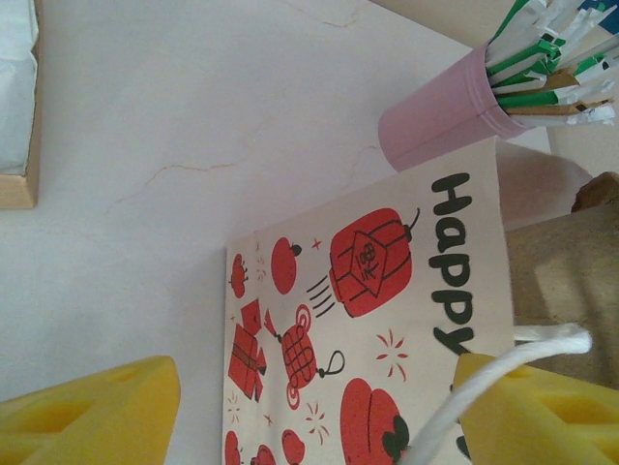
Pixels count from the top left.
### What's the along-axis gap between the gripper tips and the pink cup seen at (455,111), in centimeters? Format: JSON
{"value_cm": 34.2}

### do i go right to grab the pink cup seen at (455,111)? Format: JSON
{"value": true}

